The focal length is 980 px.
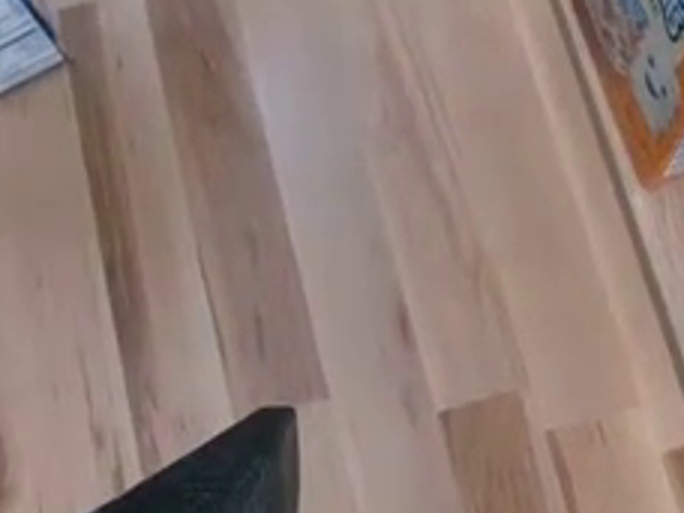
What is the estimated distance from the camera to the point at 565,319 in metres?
0.440

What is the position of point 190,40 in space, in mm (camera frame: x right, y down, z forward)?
(-75, -109, 502)

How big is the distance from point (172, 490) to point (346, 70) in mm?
421

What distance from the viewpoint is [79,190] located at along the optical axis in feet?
1.581

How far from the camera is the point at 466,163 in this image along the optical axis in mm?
468

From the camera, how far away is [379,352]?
444 millimetres

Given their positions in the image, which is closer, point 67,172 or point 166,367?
point 166,367

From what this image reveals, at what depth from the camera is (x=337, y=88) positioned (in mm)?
487

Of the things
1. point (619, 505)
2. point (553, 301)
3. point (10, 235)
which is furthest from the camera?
point (10, 235)

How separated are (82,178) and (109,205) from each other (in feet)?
0.066

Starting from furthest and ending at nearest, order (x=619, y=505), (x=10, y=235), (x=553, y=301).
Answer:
(x=10, y=235) > (x=553, y=301) > (x=619, y=505)

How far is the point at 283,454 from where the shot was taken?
97 mm

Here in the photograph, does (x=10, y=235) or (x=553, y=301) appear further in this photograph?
(x=10, y=235)

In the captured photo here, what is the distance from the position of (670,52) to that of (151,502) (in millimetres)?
210

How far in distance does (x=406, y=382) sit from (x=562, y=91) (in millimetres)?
164

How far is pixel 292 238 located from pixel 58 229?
11.2 cm

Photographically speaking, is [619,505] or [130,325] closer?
[619,505]

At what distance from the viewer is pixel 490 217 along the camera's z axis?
18.08 inches

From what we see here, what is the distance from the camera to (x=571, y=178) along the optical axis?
1.514ft

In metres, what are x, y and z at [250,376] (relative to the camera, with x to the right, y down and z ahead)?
(-0.040, 0.054, 0.446)

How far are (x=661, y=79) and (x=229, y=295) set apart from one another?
250 mm

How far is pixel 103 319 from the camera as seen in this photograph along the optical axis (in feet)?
1.512

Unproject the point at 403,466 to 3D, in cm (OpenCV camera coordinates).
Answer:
(2.8, 9.3, 42.7)
